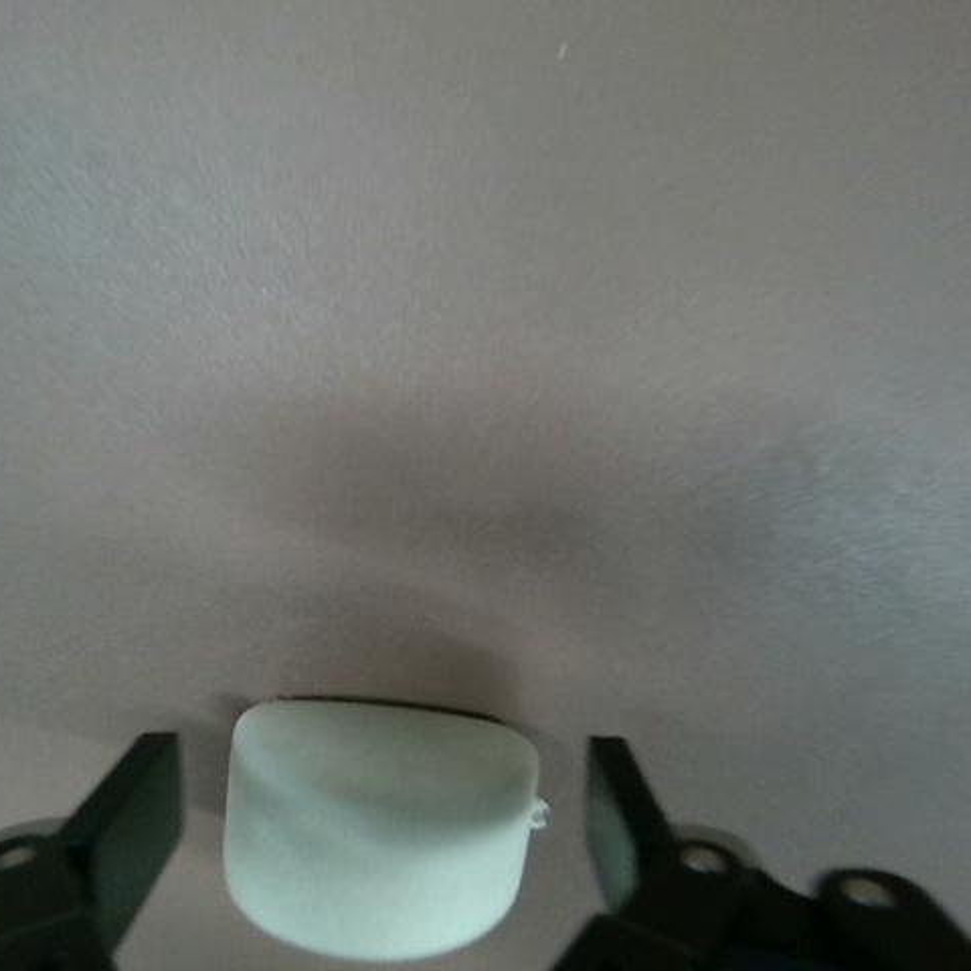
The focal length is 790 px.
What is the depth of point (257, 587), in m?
0.168
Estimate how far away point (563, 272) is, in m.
0.160
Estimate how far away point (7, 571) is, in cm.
16.6
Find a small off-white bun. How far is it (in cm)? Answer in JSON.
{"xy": [381, 826], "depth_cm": 13.8}
